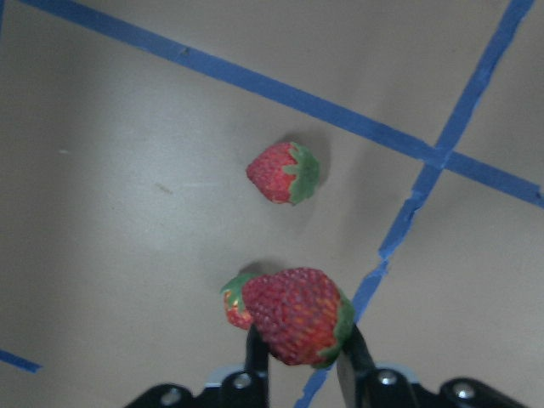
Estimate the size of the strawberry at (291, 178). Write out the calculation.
Actual size ≈ 3.1 cm
Endpoints: (266, 149), (308, 197)
Size in pixels = √((308 - 266)² + (197 - 149)²) = 64 px
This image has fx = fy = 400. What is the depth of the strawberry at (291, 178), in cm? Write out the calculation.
Depth = focal length · actual size / size in pixels = 400 · 3.1 / 64 = 19.4 cm
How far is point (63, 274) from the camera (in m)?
0.246
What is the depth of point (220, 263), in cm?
23.1
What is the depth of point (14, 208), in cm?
23.5
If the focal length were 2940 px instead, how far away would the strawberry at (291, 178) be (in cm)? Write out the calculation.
Depth = focal length · actual size / size in pixels = 2940 · 3.1 / 64 = 142.4 cm
